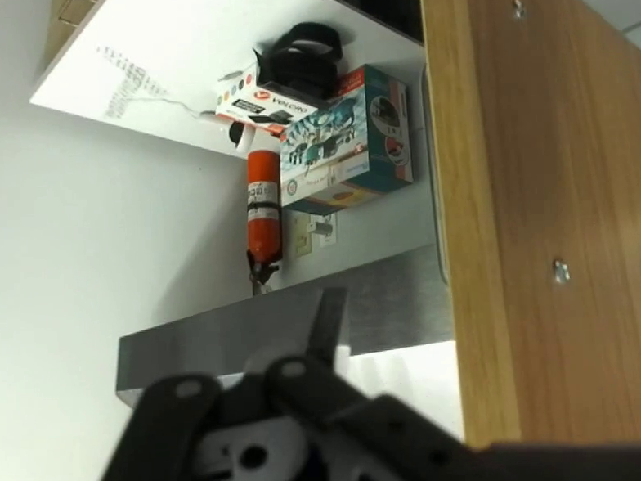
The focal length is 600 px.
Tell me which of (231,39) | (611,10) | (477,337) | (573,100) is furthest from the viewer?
(231,39)

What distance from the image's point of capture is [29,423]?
4.117ft

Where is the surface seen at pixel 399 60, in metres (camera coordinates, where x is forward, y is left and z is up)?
(1.183, -0.158, 0.360)

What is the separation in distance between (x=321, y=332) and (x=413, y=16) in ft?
3.32

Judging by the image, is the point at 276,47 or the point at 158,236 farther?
the point at 158,236

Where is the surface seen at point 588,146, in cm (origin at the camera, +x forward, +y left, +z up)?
(22.8, -10.6, 3.8)

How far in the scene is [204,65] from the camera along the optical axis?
1204 millimetres

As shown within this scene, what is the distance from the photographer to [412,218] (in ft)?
4.12

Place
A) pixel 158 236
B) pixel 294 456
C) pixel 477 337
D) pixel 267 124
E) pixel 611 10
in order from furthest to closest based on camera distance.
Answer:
1. pixel 158 236
2. pixel 267 124
3. pixel 611 10
4. pixel 477 337
5. pixel 294 456

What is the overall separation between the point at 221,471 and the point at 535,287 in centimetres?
10.8

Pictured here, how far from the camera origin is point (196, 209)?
5.190 ft

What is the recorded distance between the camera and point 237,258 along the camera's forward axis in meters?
1.64

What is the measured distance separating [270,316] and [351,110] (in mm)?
709

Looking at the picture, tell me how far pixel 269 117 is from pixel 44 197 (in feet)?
1.69

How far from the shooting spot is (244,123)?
1.37 meters

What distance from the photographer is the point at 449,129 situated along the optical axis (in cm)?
18.5

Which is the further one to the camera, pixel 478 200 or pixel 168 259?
pixel 168 259

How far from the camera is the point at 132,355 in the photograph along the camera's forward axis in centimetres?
82.4

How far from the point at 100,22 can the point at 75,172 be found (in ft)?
1.42

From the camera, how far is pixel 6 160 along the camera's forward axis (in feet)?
4.39

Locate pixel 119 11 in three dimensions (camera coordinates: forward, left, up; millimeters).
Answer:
(1057, 336, 389)

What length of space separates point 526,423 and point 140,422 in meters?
0.10

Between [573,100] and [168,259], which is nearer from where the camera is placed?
[573,100]
